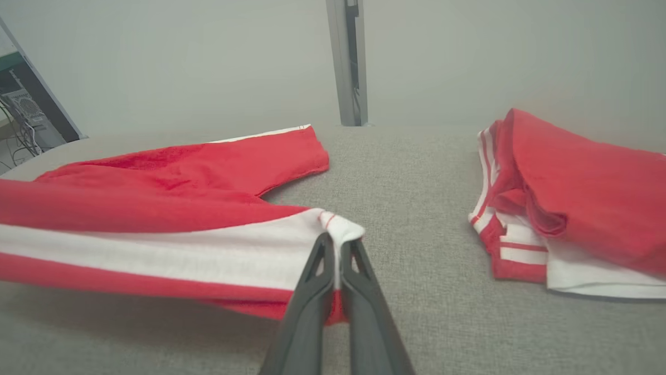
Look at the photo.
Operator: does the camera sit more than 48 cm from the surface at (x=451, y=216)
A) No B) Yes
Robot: A) No
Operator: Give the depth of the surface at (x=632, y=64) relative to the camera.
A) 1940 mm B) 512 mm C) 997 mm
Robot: B) 512 mm
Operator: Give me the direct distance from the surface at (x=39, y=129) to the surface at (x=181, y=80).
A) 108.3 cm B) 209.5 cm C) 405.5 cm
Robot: A) 108.3 cm
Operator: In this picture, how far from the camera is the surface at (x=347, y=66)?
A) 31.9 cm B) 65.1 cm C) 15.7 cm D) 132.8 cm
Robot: B) 65.1 cm
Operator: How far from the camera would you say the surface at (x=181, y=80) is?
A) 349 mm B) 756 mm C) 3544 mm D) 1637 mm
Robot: B) 756 mm
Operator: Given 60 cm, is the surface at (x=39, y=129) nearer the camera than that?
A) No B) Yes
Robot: A) No
